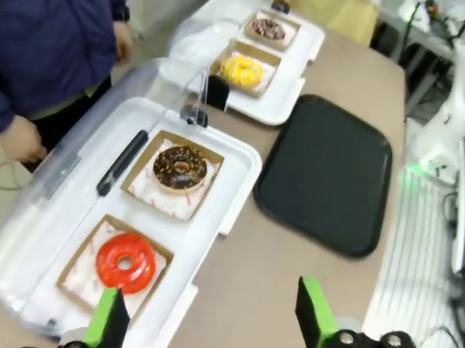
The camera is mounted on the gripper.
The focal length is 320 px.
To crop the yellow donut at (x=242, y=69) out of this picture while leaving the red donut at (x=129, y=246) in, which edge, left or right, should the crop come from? right
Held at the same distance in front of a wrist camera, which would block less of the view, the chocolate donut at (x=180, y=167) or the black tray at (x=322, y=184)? the chocolate donut
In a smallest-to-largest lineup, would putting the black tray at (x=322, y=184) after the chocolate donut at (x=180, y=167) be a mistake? no
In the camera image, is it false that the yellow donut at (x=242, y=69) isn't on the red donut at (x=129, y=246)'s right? yes
